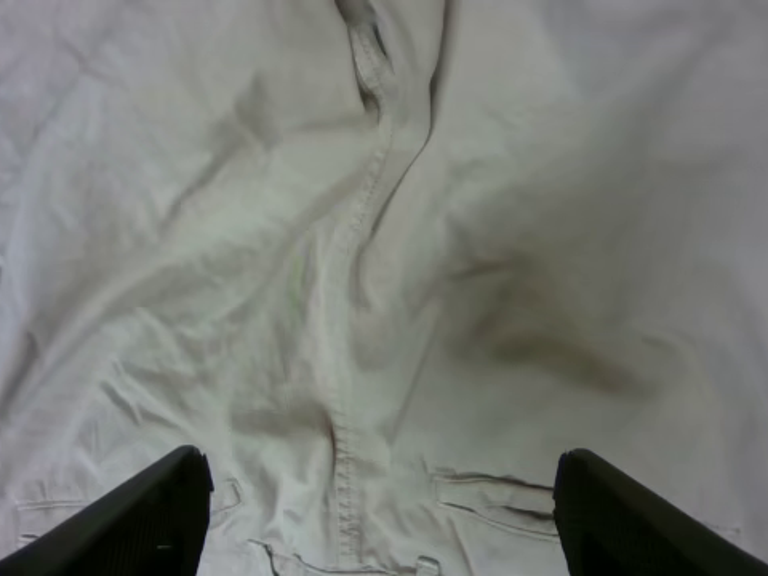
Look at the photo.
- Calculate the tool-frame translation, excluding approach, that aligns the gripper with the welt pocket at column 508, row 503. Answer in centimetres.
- Right 6.8 cm, then down 15.2 cm
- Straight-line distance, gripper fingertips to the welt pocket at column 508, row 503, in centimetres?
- About 21.5 cm
